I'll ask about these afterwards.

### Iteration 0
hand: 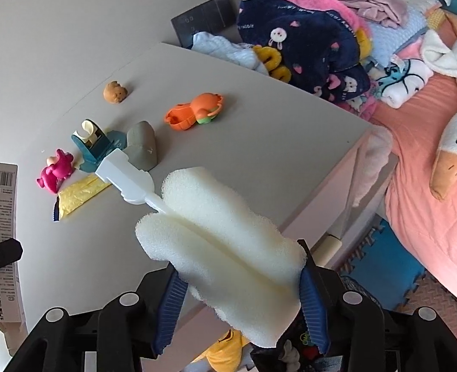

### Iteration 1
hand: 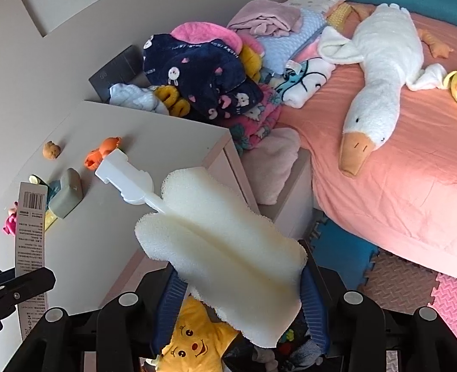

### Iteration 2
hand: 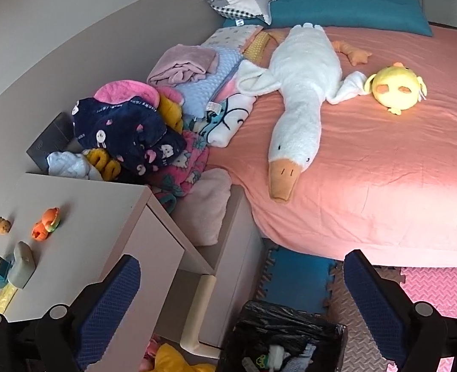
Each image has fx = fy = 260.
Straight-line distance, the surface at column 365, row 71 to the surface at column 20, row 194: 49.6 inches.
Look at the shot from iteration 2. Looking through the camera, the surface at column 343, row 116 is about 30.4 inches away.
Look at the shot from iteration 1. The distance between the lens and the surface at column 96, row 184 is 14.6 inches.
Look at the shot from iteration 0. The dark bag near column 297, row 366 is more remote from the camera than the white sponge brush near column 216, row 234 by 22.1 inches.
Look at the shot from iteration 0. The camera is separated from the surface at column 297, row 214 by 9.0 inches.
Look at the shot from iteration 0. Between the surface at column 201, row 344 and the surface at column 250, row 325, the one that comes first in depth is the surface at column 250, row 325.
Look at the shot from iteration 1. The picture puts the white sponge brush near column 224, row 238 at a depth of 4.0 inches.
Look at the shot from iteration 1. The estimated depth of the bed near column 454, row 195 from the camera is 19.0 inches.
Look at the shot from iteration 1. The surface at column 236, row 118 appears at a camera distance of 24.5 inches.
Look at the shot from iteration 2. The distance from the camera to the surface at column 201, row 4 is 51.5 inches.
